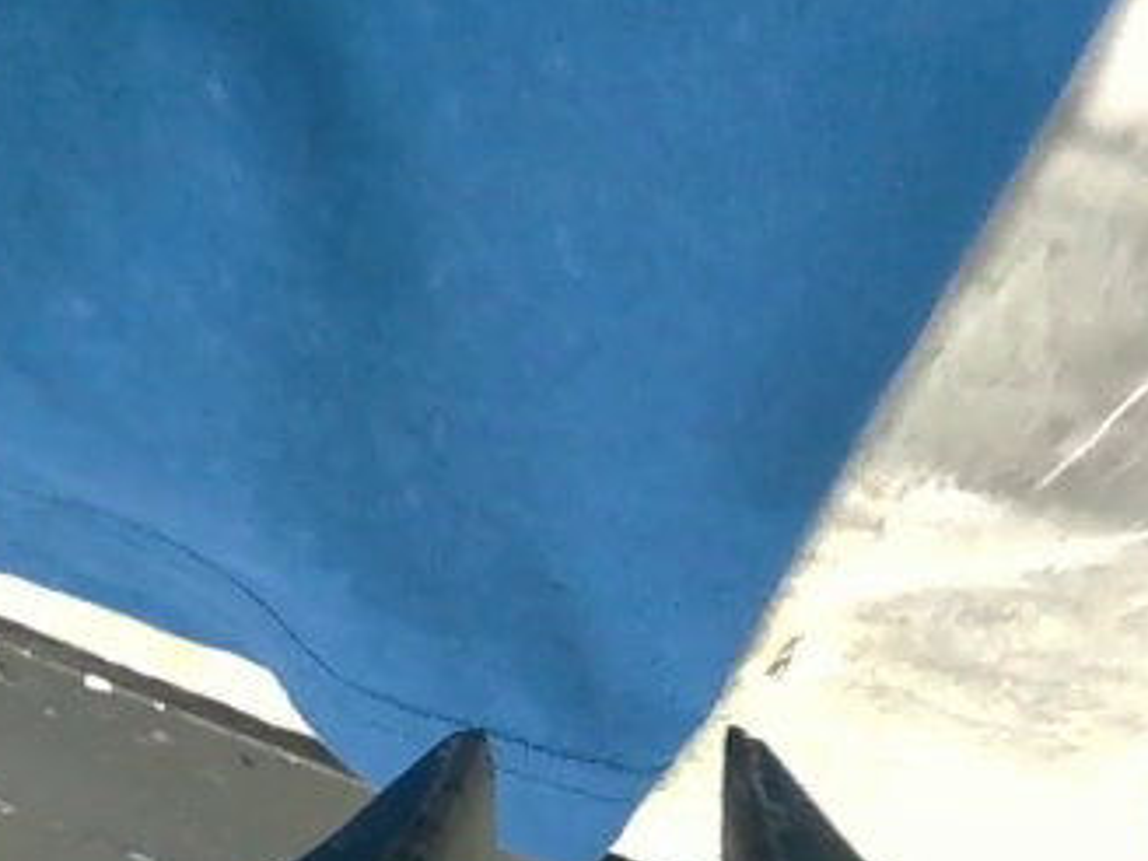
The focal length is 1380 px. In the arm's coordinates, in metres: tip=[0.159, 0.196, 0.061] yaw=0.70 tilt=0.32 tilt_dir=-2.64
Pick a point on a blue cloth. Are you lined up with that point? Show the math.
Blue cloth: at (362, 225)
Where the gripper would land: (725, 485)
Error right in the picture ≈ -0.045 m
Error up in the picture ≈ 0.032 m
Picture right, in the arm's axes = (cos(yaw), sin(yaw)) = (cos(0.70), sin(0.70)) = (0.765, 0.644)
Picture up, in the arm's axes = (-sin(yaw), cos(yaw)) = (-0.644, 0.765)
Move = error right × picture right + error up × picture up = -0.045 × (0.765, 0.644) + 0.032 × (-0.644, 0.765) = (-0.055, -0.004) m
New position = tip + move = (0.159, 0.196) + (-0.055, -0.004) = (0.104, 0.192) m
Distance to move = √((-0.055)² + (-0.004)²) = 0.055 m
Lined up (within 0.02 m)? 0.055 ≥ 0.02, so no
